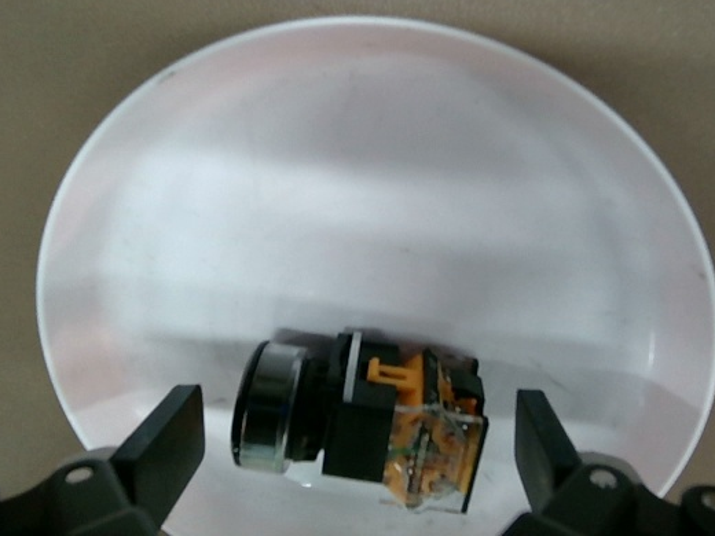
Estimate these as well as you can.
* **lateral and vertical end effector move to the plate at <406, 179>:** 0.013 metres to the right and 0.069 metres up
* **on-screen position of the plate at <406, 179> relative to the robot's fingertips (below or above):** above
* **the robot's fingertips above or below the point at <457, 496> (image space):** above
